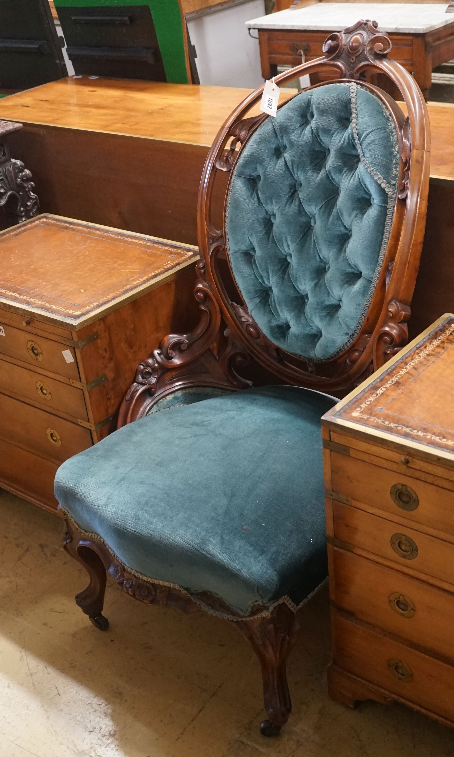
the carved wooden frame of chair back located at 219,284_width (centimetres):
44.6
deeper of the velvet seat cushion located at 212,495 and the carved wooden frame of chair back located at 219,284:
carved wooden frame of chair back
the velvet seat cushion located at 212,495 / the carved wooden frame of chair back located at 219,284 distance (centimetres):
51.1
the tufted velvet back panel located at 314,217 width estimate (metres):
0.290
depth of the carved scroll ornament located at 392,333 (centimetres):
186.8
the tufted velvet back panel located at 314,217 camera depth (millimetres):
2011
